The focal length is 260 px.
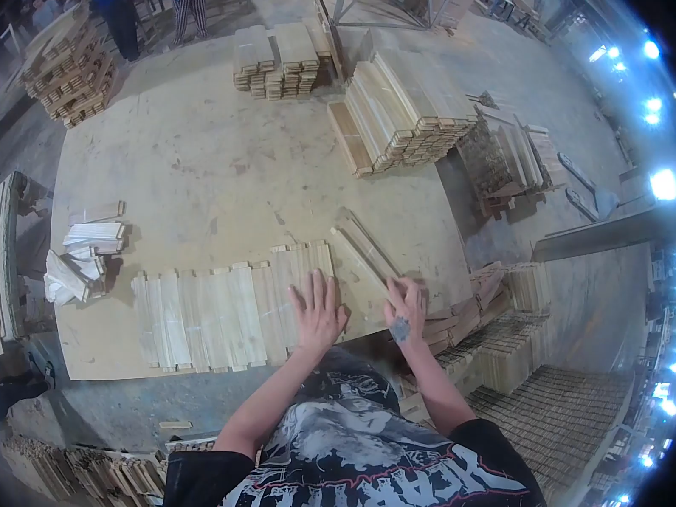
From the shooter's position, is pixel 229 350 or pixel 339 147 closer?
pixel 229 350

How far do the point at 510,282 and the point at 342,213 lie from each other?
123.2cm

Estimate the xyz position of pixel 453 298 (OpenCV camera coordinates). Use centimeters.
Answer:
(32.3, 12.1, 67.0)

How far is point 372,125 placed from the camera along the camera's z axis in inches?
22.08

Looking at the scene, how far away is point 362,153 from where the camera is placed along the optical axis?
24.74 inches

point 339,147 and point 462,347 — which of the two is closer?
point 339,147

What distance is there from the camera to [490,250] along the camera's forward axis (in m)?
1.755

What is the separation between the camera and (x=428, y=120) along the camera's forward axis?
46.4cm

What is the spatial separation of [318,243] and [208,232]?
0.872 feet

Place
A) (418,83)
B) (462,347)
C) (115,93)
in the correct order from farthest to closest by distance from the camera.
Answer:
(462,347) > (115,93) > (418,83)

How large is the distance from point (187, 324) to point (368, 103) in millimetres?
664

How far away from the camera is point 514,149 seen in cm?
129.5

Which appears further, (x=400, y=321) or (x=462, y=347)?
(x=462, y=347)

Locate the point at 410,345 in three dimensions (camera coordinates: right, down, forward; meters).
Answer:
(0.158, 0.195, 0.519)

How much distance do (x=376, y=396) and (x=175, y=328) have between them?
48.1 centimetres

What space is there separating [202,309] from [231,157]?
0.387 m

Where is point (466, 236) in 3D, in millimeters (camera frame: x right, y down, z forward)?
(936, -126, 1736)

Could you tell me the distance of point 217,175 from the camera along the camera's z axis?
58.6 centimetres

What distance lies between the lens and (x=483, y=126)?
4.655 feet

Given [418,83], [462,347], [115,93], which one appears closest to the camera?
[418,83]

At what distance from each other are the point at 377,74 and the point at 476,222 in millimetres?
1533

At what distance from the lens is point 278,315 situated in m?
0.559

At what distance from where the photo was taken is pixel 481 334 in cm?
141.8
